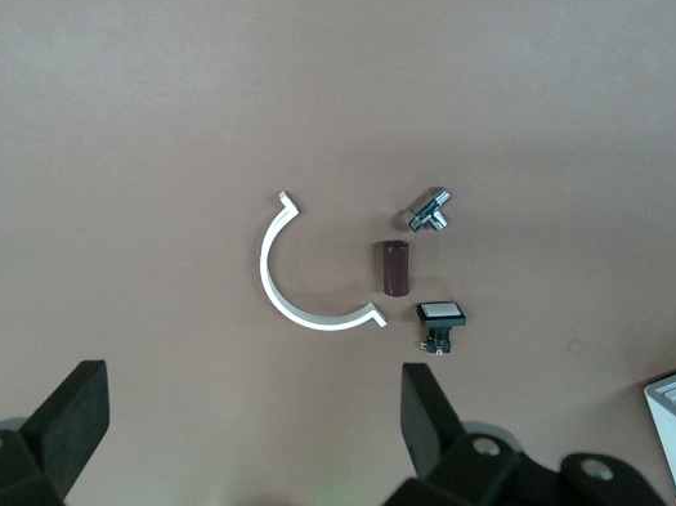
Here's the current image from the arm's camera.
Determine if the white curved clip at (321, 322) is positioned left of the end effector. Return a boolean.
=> false
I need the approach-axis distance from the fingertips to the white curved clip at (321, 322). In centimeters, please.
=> 42.7 centimeters
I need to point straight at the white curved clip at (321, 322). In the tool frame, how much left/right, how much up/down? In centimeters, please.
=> 5.2 centimeters right, 12.0 centimeters down
